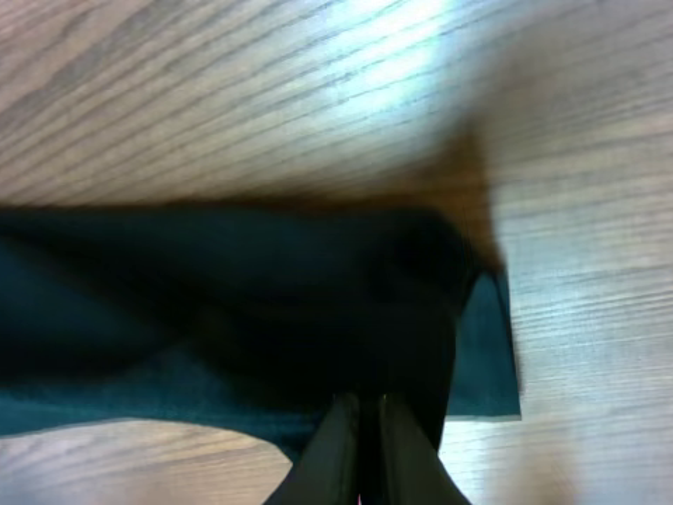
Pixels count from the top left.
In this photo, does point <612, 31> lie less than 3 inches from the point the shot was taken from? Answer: No
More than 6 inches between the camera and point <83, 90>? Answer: Yes
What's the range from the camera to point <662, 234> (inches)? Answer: 8.1
